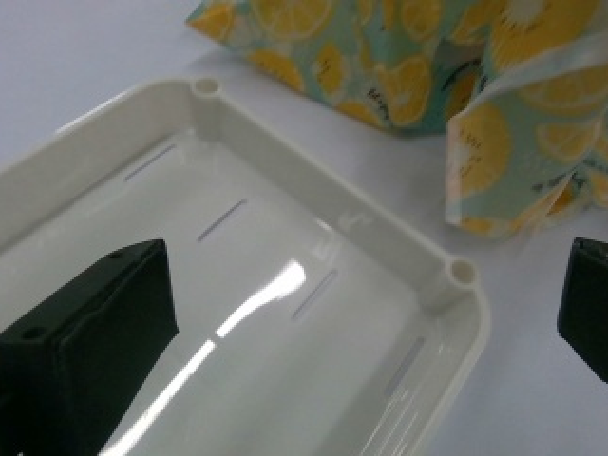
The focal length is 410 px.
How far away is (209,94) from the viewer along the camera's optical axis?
228 mm

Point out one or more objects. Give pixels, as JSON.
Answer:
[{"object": "bag", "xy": [493, 86]}]

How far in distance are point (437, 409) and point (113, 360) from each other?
12.6 centimetres

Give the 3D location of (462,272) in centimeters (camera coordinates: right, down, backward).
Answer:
(7.4, 2.1, -18.7)

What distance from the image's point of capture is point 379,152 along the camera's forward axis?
0.264 meters

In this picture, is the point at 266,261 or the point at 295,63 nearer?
the point at 266,261

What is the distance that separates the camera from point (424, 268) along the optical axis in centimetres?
19.6

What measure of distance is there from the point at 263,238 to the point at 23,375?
16.4cm

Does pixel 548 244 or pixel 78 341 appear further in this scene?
pixel 548 244

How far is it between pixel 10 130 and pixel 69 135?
6.7cm

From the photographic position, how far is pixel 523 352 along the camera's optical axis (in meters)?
0.206

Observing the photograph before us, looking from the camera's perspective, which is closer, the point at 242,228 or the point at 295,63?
the point at 242,228

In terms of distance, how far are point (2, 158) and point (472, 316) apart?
254mm

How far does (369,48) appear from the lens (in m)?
0.229

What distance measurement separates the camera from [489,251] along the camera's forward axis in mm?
237

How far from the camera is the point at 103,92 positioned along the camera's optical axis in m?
0.259

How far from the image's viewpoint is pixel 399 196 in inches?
9.83

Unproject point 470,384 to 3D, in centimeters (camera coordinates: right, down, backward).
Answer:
(8.0, 7.6, -19.4)
